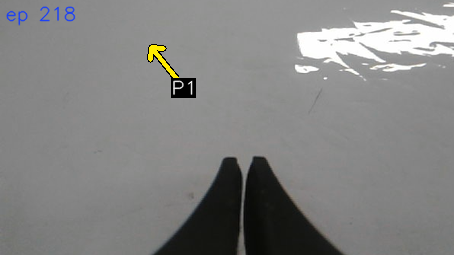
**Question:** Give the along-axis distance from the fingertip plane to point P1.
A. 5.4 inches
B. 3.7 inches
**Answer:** A.

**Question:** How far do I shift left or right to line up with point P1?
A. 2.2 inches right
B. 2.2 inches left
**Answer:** B.

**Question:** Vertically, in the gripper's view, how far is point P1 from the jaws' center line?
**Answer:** 0.2 inches up

